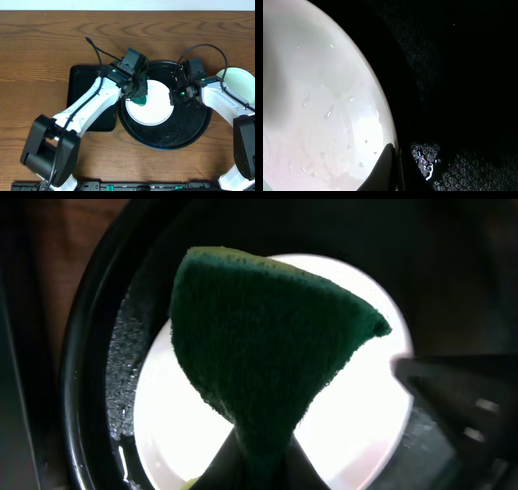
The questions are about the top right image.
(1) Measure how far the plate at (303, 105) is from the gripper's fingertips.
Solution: The plate at (303, 105) is 7.1 cm away.
